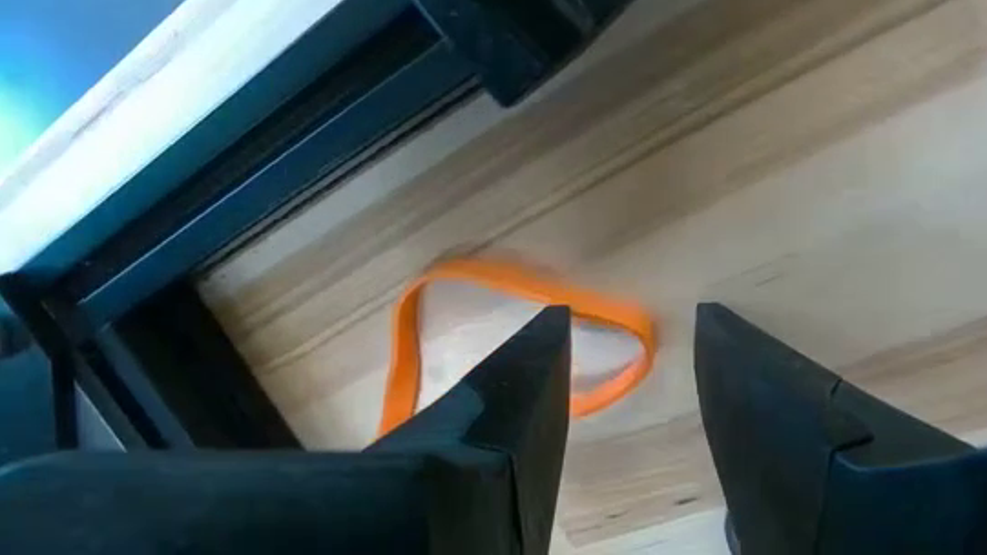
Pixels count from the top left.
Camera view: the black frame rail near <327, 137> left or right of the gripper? Left
